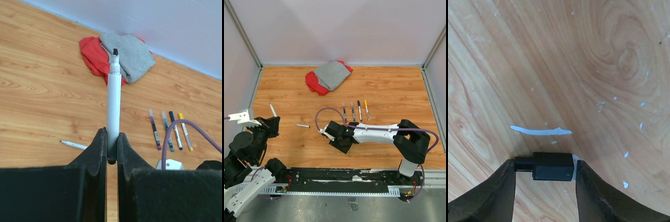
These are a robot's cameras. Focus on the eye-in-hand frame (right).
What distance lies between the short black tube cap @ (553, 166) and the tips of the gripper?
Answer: 1.2 cm
